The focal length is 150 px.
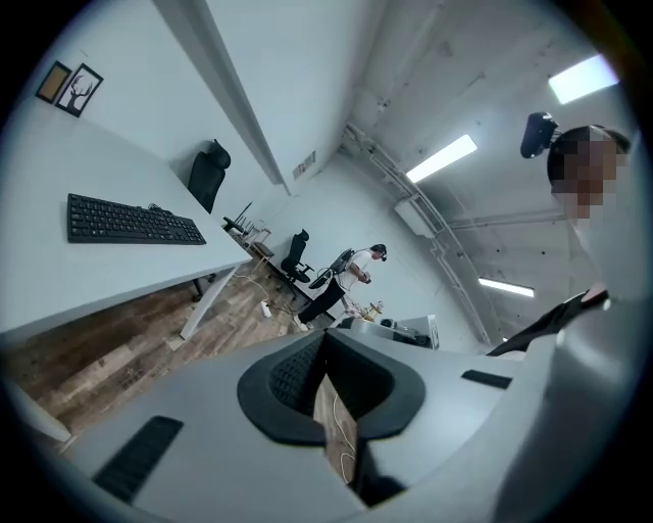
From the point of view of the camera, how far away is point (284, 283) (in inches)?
116.25

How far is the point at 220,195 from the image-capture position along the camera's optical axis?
1459mm

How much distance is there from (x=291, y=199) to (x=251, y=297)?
222.0 cm

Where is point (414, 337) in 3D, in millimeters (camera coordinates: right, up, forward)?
(123, -108, 180)

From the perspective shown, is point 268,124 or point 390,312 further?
point 390,312

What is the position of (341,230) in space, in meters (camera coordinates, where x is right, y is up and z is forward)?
(0.350, 0.627, 3.245)

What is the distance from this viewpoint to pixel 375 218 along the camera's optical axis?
10.773ft

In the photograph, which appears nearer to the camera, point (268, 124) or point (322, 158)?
point (268, 124)

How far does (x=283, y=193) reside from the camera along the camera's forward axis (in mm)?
2865

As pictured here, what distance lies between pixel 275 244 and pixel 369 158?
2556 millimetres

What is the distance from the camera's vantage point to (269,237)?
10.227 ft

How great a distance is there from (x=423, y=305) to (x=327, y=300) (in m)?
3.102

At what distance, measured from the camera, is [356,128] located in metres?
2.087

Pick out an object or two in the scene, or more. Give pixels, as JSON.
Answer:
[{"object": "keyboard", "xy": [134, 221]}]

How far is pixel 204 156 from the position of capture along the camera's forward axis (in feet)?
2.636

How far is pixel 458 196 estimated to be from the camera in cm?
197.5

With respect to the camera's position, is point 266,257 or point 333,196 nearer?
point 266,257

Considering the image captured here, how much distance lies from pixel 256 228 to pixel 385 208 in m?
2.775
